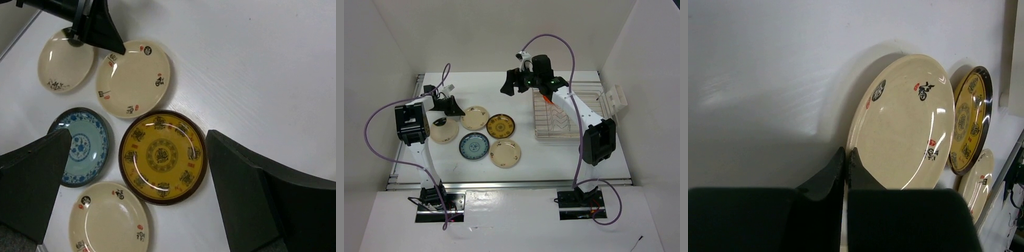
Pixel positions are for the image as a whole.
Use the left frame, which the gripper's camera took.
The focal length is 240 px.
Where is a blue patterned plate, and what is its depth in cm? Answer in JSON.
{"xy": [81, 145], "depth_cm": 46.0}
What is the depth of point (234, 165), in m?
0.102
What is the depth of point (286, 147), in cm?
33.4
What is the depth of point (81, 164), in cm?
45.1
